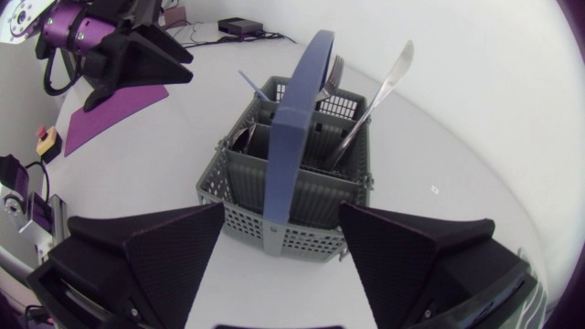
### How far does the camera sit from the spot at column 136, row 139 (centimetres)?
35.8 cm

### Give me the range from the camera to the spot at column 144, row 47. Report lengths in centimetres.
13.3 cm

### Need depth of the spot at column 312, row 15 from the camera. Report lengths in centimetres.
65.2 cm

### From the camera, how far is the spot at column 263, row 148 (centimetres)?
25.8 cm

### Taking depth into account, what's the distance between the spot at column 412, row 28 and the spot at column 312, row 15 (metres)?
0.386 m

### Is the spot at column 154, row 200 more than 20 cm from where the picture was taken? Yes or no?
yes

